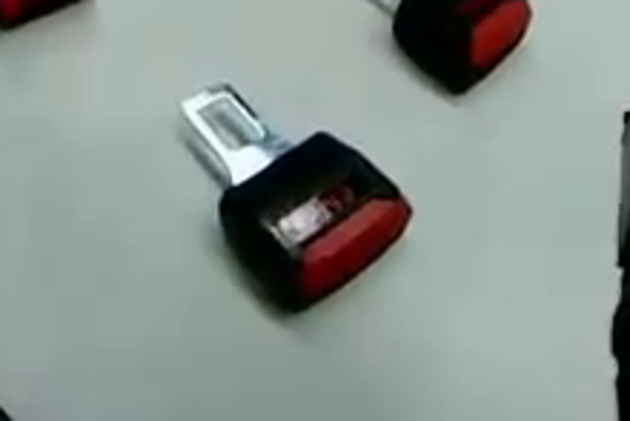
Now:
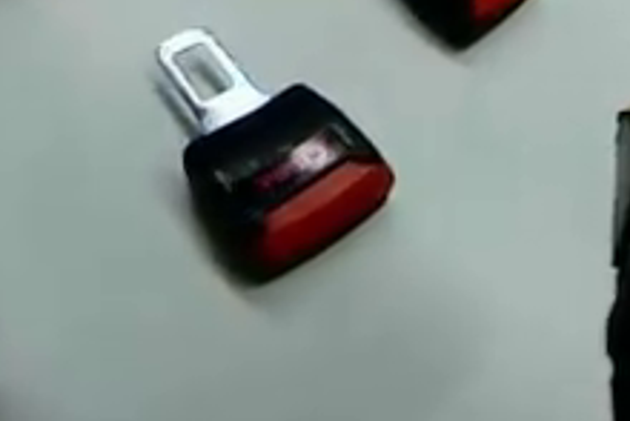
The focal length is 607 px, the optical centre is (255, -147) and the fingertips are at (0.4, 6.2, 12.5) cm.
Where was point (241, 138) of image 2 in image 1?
[272, 184]
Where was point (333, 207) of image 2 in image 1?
[360, 241]
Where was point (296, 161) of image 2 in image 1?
[326, 201]
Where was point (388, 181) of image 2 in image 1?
[406, 216]
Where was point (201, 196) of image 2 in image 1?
[237, 238]
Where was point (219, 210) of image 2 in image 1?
[256, 249]
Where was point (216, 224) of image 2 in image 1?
[252, 263]
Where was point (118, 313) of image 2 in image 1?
[164, 349]
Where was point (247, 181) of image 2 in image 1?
[284, 221]
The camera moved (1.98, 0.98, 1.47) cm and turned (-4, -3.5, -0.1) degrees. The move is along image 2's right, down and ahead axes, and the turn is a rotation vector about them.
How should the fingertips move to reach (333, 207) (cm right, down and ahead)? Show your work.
Match in image 1: (360, 241)
Lens distortion: too large to triangulate
Estimated depth: about 14.3 cm
Right of the camera: about 2.1 cm
Down from the camera: about 9.6 cm
Offset = (right, down, depth) - fingertips = (2.1, 9.6, 14.3) - (0.4, 6.2, 12.5) = (1.7, 3.4, 1.8) cm
Between the fingers? no
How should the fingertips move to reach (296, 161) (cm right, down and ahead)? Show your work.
Match in image 1: (326, 201)
Lens distortion: too large to triangulate
Estimated depth: about 15.1 cm
Right of the camera: about 1.1 cm
Down from the camera: about 8.5 cm
Offset = (right, down, depth) - fingertips = (1.1, 8.5, 15.1) - (0.4, 6.2, 12.5) = (0.7, 2.3, 2.6) cm
Between the fingers? no
